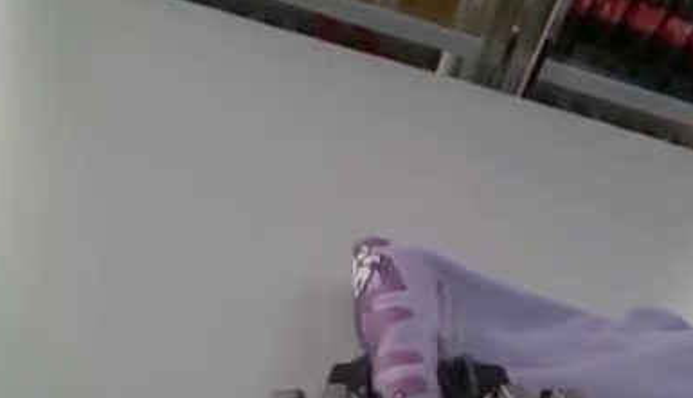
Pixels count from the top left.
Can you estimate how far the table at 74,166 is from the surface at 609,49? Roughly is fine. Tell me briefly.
The Euclidean distance from the surface at 609,49 to the table at 74,166 measures 107 centimetres.
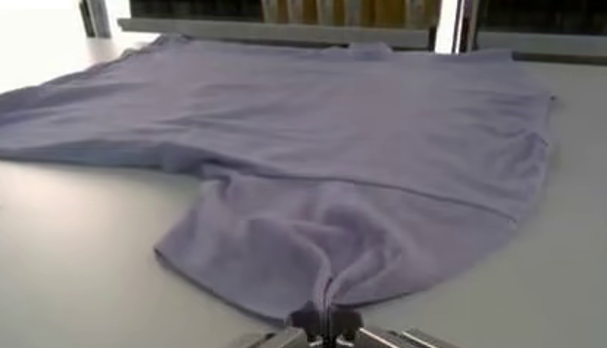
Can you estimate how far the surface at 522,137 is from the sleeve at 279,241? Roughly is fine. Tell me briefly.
The Euclidean distance from the sleeve at 279,241 to the surface at 522,137 measures 25 centimetres.
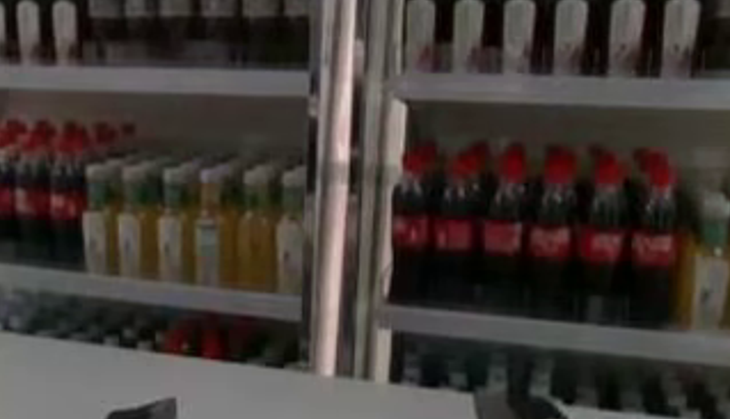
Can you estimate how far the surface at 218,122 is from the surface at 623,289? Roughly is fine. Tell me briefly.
The Euclidean distance from the surface at 623,289 to the surface at 218,122 measures 86 centimetres.
